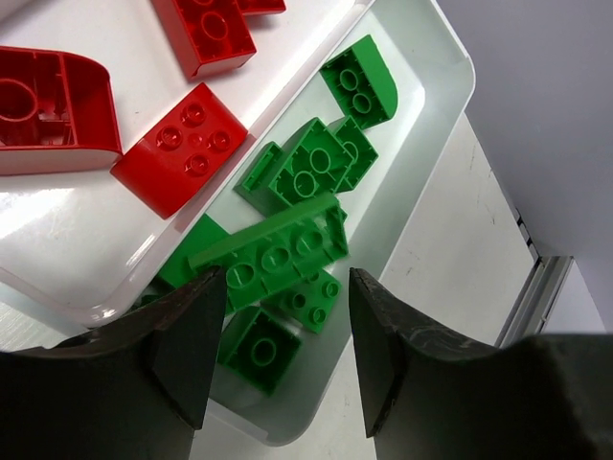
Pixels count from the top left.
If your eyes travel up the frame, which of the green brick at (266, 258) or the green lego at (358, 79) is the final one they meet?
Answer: The green lego
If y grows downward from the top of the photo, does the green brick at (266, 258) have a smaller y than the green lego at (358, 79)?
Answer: No
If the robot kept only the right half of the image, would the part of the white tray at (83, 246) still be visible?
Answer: No
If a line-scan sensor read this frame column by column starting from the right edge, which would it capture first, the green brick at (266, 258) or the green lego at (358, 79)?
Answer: The green lego
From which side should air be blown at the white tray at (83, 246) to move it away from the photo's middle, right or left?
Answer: Right
